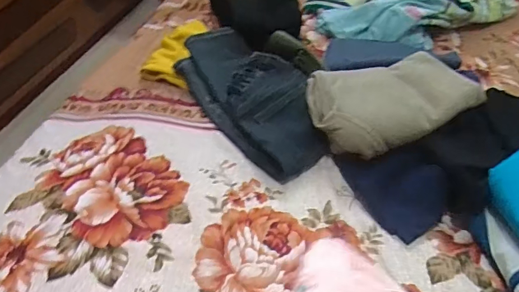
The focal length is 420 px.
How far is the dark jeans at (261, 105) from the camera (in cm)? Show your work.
Opposite edges: (190, 37), (316, 163)
True size ≈ 33.3 cm
Size in pixels = √((316 - 190)² + (163 - 37)²) = 178 px
Distance = focal length · true size / size in pixels = 420 · 33.3 / 178 = 78.6 cm
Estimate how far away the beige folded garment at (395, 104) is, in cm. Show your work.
Opposite edges: (311, 120), (483, 88)
True size ≈ 30.2 cm
Size in pixels = √((483 - 311)² + (120 - 88)²) = 175 px
Distance = focal length · true size / size in pixels = 420 · 30.2 / 175 = 72.5 cm
